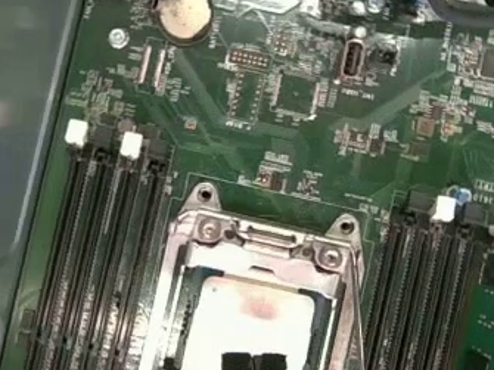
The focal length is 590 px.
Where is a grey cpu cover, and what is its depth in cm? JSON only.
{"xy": [261, 248], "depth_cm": 21.9}
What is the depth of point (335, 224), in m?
0.224
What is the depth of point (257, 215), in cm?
22.5
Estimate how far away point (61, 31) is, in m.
0.219
